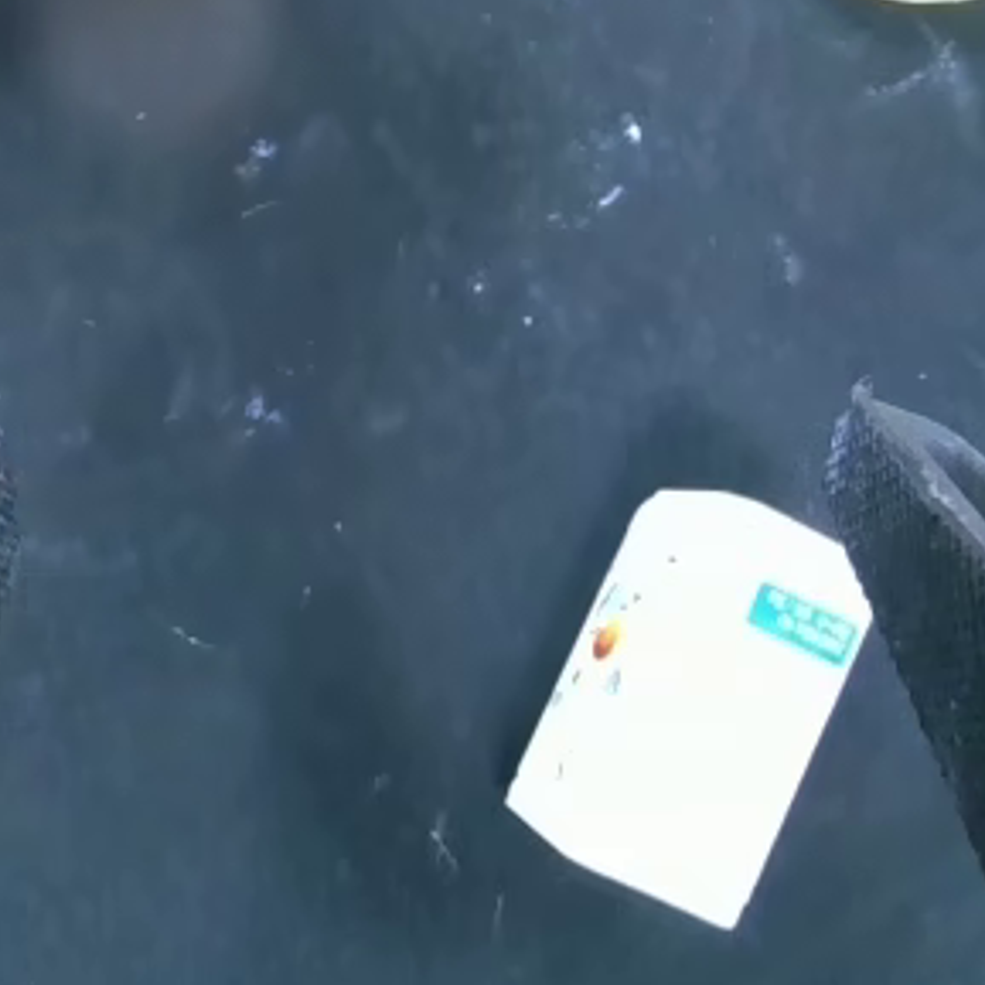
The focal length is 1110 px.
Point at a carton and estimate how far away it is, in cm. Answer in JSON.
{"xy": [696, 696], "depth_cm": 21.5}
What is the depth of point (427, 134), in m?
0.244
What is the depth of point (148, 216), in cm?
23.6
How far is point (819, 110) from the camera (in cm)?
25.8
